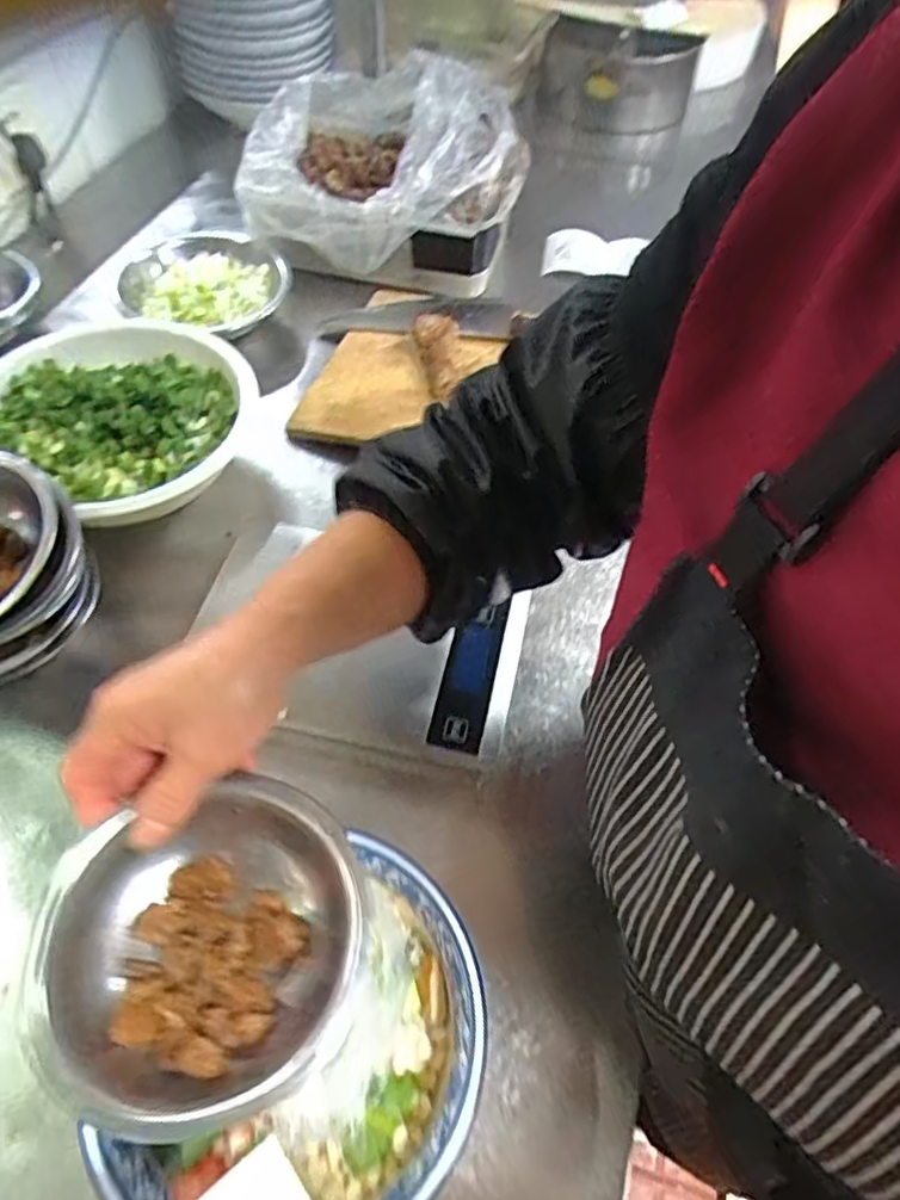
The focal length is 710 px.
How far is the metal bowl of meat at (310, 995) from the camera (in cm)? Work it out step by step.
Endpoints: (222, 780), (222, 1127)
True size ~ 15.0 cm
Size in the image = 1127 - 780 = 347 px
Depth = focal length * true size / size in the image = 710 * 15.0 / 347 = 30.7 cm
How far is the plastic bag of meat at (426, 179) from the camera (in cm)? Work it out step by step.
Endpoints: (238, 164), (529, 164)
True size ~ 31.0 cm
Size in the image = 529 - 238 = 291 px
Depth = focal length * true size / size in the image = 710 * 31.0 / 291 = 75.6 cm
